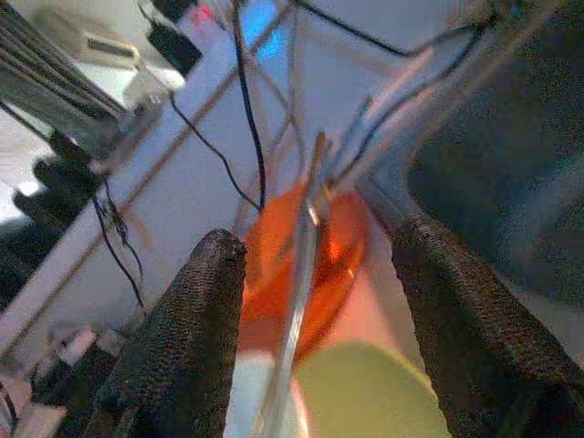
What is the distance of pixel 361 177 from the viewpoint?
43.5 cm

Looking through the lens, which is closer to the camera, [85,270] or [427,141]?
[427,141]

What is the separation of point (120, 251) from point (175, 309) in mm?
532

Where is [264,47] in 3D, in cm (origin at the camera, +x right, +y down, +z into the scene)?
(-3.4, -21.1, 44.0)

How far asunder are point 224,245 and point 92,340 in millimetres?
545

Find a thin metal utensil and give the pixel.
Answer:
(297, 292)

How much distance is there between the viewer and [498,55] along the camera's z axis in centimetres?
38.3

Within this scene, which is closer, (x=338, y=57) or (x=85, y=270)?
(x=338, y=57)

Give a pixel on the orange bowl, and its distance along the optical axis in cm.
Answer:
[333, 260], 34.3 cm

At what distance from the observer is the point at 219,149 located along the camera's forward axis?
19.00 inches

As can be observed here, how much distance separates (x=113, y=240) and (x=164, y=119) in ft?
0.65

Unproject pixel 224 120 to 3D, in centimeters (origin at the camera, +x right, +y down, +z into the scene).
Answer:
(-8.6, -13.0, 47.1)

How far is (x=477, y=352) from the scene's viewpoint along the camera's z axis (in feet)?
0.21

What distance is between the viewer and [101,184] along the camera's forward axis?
49.8 centimetres

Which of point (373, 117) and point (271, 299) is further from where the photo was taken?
point (373, 117)

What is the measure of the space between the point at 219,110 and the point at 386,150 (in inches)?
8.42

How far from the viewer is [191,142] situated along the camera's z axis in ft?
1.58

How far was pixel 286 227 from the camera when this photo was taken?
41.3cm

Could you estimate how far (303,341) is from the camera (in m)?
0.28
